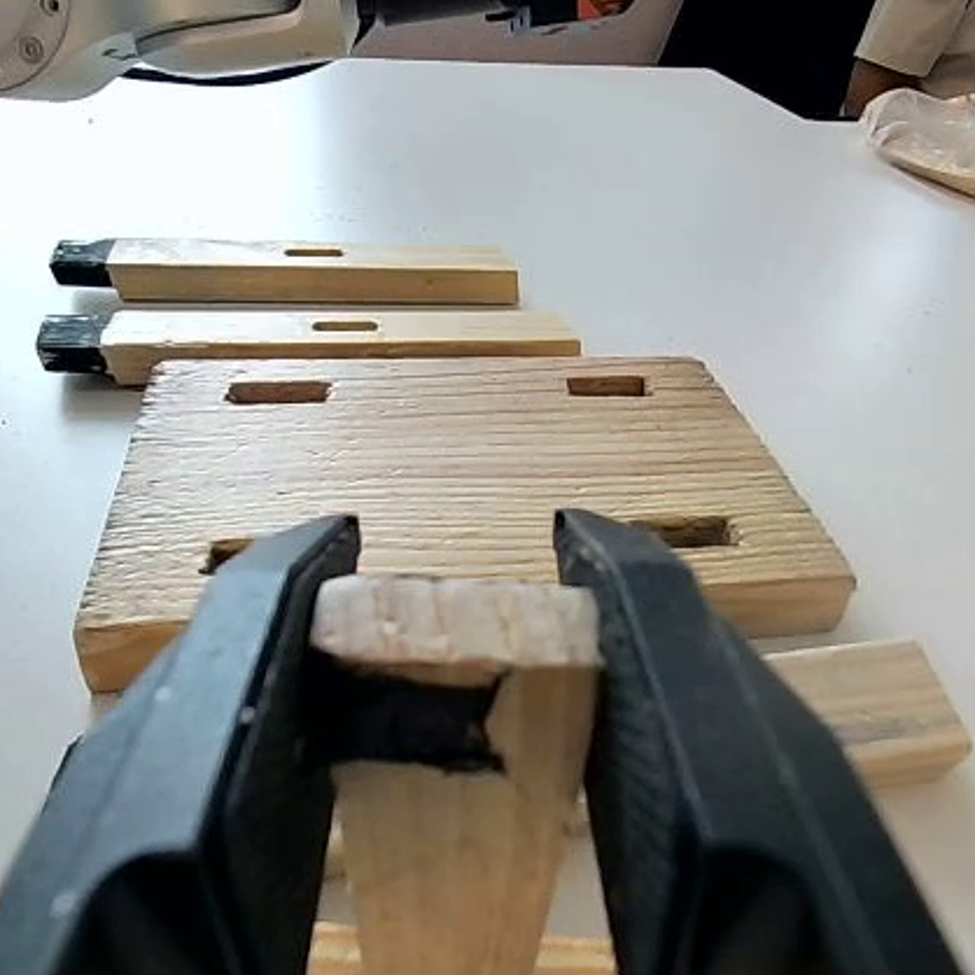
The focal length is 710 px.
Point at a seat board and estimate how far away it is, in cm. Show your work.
Location: (449, 463)
Edges: (103, 530), (782, 473)
Apparent size = √((782 − 103)² + (530 − 473)²) = 681 px
Physical size ≈ 20.1 cm
Distance = focal length × physical size / apparent size = 710 × 20.1 / 681 = 21.0 cm
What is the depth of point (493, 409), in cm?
23.6
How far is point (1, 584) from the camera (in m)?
0.205
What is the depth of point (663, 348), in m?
0.324
